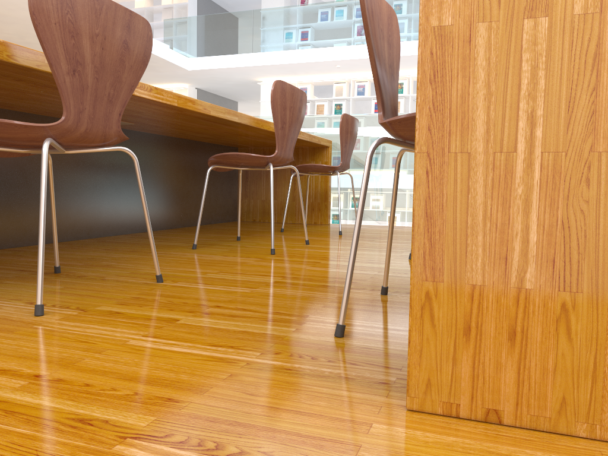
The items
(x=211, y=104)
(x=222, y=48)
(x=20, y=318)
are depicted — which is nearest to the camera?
(x=20, y=318)

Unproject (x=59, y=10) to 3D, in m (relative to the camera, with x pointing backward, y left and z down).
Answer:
(-1.09, 0.51, -0.45)

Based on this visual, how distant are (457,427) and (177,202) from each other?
285 centimetres

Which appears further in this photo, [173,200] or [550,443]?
[173,200]

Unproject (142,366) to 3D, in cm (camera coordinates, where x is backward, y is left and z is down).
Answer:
(-78, 24, 21)

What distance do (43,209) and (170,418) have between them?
0.67 meters

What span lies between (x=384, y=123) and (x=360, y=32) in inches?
321

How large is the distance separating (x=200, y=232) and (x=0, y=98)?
1349 millimetres

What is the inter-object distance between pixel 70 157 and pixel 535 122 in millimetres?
2285

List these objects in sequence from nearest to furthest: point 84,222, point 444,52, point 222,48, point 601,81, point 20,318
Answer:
point 601,81 < point 444,52 < point 20,318 < point 84,222 < point 222,48

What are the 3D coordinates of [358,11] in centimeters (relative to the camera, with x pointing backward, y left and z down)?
(-851, -88, -350)

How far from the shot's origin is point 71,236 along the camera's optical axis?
2.45 metres

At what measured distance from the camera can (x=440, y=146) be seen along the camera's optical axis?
606 mm

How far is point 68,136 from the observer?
1.19 meters

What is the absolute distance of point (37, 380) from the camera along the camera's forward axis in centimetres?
72

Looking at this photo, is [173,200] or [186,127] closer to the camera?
[186,127]

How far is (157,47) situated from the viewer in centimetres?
873

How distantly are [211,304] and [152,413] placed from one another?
1.90 ft

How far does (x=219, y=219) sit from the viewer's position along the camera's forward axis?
12.3 feet

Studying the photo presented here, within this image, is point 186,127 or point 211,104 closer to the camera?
point 211,104

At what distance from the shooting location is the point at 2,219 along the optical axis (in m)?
2.10

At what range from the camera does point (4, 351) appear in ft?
2.74

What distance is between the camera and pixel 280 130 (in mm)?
2168
